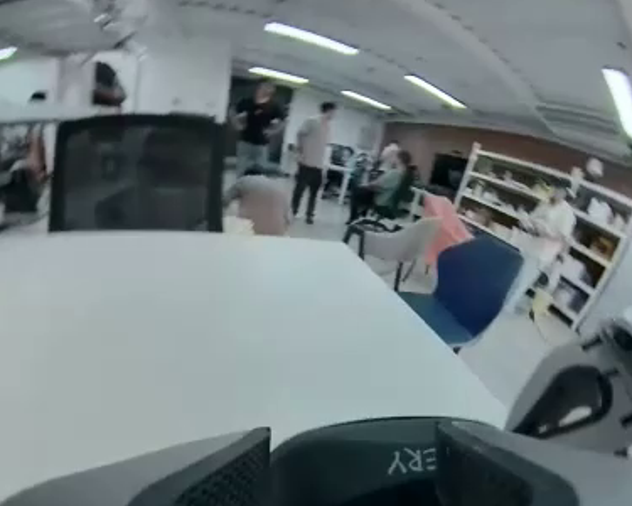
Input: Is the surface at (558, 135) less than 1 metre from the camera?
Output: no
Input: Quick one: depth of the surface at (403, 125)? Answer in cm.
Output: 625.5
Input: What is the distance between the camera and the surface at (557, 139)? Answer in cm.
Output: 314.6
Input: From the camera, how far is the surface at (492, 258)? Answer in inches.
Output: 37.8
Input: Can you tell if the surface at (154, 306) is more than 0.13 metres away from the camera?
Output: yes
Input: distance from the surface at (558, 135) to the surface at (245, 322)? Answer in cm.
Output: 535.2
